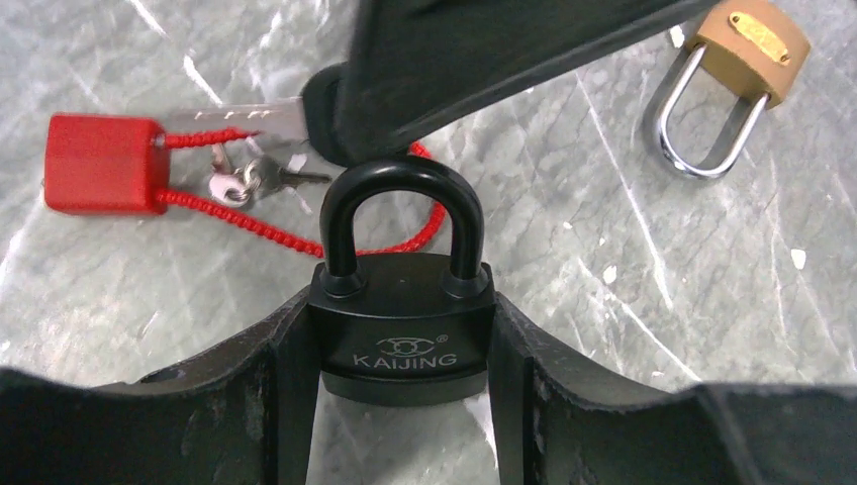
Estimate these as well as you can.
If this image were projected onto a thin translucent screen, which side of the red block at (105, 162) would the black metal padlock seem to be on, left or right, to someone standing behind the screen? left
If the black metal padlock were spun around to face directly toward the red block at (105, 162), which side of the picture would it be facing, left or right? left
